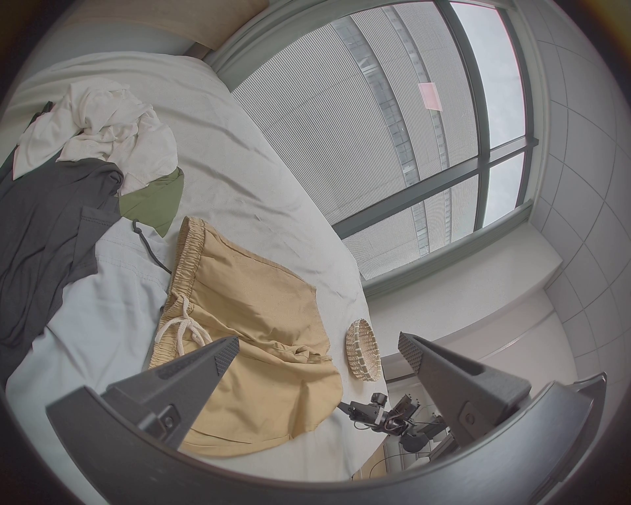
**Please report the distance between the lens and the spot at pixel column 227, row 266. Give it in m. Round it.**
approx. 0.25 m

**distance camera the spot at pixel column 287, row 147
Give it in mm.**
approx. 1053 mm

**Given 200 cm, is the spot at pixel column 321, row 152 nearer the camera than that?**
yes

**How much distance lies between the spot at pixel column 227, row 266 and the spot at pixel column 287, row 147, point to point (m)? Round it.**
approx. 1.10 m

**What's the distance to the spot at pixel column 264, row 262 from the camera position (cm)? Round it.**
approx. 43 cm

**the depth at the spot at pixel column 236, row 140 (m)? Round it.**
approx. 0.53 m

